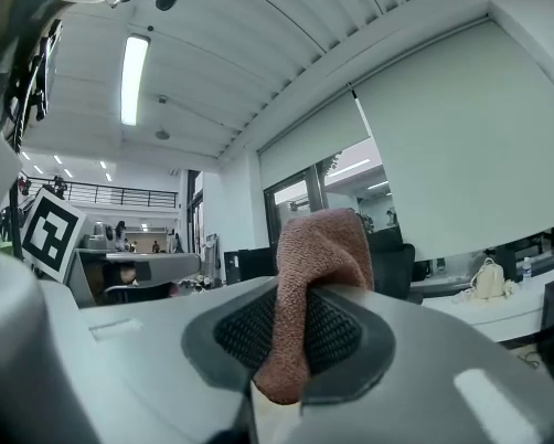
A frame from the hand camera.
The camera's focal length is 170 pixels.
Q1. is pixel (448, 209) closer than 0.6 meters to the camera
Yes or no?
A1. No

Q2. What distance is pixel (257, 152) from the camera at?
A2. The range from the camera to pixel (257, 152) is 2.74 meters.

Q3. Please tell me the depth of pixel (263, 69) as seen from the camera.
A3. Pixel (263, 69) lies at roughly 1.46 meters from the camera.

